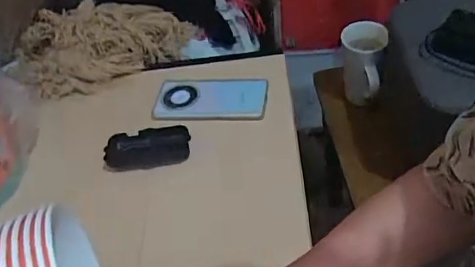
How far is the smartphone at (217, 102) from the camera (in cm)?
73.7
